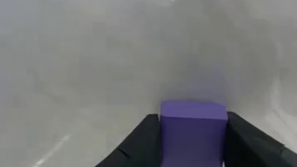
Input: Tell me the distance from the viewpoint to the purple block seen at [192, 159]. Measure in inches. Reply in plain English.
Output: Seen from the camera, the purple block seen at [192, 159] lies at a depth of 3.7in.
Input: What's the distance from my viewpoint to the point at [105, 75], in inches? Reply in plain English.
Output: The point at [105, 75] lies at roughly 4.4in from the camera.
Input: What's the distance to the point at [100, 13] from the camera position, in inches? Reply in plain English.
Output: The camera is separated from the point at [100, 13] by 4.1in.
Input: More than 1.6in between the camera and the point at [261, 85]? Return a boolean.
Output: true
